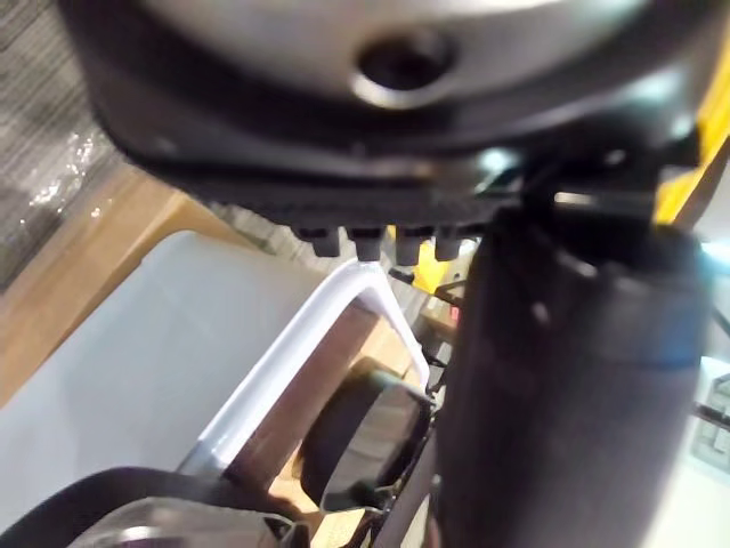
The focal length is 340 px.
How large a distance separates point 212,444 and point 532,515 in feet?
0.91

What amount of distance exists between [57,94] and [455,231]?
2.350ft

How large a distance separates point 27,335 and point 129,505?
19.21 inches

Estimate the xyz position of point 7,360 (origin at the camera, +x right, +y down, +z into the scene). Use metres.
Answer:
(-0.528, 0.094, 0.471)

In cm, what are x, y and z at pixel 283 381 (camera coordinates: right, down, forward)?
(-8.0, 7.3, 28.2)

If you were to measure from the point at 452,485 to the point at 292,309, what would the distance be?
0.26 metres

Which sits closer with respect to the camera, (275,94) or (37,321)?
(275,94)

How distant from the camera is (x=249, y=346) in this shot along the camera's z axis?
308 mm

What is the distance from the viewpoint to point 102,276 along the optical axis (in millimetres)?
458

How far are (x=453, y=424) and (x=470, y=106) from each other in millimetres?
50

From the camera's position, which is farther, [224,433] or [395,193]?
[224,433]

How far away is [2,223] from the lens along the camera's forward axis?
0.51 metres

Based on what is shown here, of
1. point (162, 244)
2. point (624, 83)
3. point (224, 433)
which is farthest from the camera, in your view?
point (162, 244)

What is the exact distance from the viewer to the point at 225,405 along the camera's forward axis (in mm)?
275

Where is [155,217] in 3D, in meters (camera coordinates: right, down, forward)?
(-0.308, -0.103, 0.467)

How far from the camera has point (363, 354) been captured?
1.189 feet

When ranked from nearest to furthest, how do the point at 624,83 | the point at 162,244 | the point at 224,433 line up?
the point at 624,83 < the point at 224,433 < the point at 162,244

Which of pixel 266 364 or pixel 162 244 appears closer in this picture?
pixel 266 364

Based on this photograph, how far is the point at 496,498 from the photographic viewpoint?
54 mm

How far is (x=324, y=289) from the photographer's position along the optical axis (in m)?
0.29

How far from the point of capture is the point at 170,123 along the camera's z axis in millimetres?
45

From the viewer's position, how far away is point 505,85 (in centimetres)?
4.1

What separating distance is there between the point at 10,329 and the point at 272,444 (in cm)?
46.6
